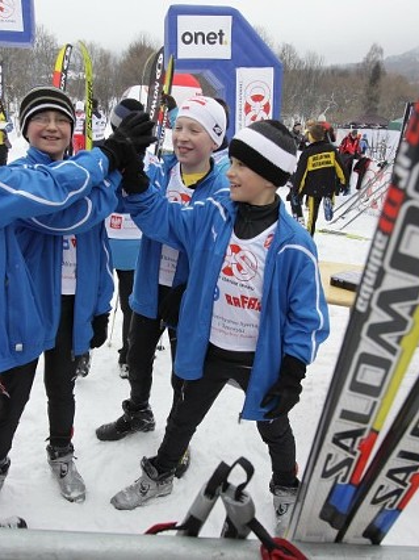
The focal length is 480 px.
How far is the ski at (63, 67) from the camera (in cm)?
368.9
